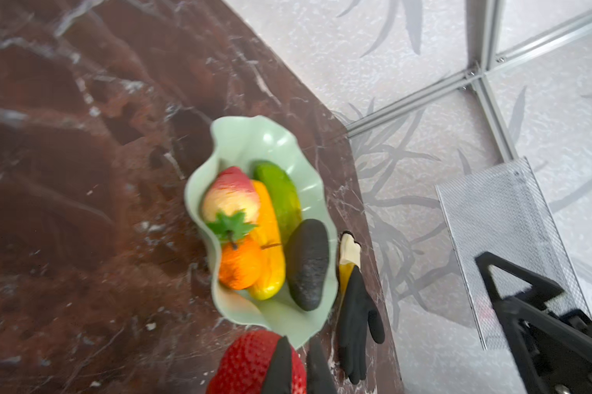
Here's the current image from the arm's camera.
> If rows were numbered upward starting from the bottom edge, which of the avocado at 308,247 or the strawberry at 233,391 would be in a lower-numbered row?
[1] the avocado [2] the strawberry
2
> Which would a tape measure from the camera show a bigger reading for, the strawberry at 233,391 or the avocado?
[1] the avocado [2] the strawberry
1
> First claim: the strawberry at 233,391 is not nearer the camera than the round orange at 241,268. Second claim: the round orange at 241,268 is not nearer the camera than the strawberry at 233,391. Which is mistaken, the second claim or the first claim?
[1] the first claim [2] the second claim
1
